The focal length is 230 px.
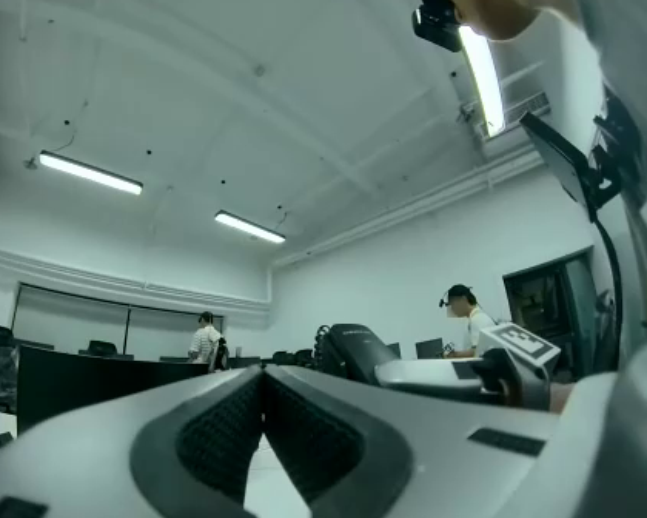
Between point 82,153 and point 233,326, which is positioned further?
point 233,326

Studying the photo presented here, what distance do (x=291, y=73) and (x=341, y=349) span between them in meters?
2.484

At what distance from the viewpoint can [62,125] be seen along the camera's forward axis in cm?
133.6

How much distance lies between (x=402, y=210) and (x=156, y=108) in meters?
3.400

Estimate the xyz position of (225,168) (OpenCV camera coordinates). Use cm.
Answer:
(-126.8, -123.1, 279.1)

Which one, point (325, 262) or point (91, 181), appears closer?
point (91, 181)

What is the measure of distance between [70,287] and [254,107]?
360.4 centimetres

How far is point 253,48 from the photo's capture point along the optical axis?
1540 mm

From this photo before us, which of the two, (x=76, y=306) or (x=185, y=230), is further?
(x=185, y=230)

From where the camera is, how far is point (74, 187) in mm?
2089

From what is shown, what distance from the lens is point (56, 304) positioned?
196.4cm

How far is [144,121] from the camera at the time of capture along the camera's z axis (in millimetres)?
1798

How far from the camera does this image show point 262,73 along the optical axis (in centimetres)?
175.8

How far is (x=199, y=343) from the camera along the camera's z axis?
2.661 m

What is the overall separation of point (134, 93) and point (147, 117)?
1.058ft

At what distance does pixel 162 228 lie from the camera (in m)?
3.316

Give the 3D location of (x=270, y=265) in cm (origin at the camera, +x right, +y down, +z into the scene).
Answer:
(-108.3, 14.9, 471.5)

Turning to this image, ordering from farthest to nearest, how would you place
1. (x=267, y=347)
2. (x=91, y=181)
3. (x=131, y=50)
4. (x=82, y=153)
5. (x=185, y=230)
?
1. (x=267, y=347)
2. (x=185, y=230)
3. (x=91, y=181)
4. (x=82, y=153)
5. (x=131, y=50)

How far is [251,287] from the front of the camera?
175.39 inches

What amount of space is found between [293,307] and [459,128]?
396.7cm

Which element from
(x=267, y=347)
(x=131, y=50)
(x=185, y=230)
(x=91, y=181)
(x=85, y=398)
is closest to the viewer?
(x=85, y=398)

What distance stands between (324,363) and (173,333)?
13.813 ft

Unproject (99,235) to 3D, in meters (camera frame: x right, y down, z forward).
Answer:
(-3.367, -0.353, 2.478)
